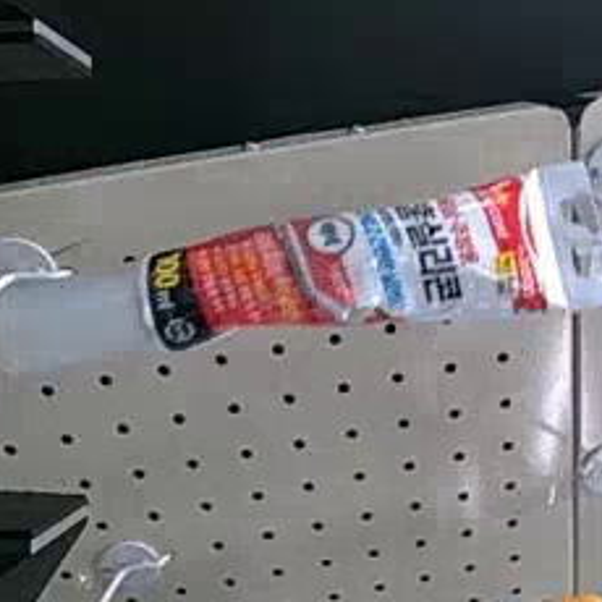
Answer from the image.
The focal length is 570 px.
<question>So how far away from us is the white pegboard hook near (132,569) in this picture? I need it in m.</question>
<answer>0.317 m</answer>
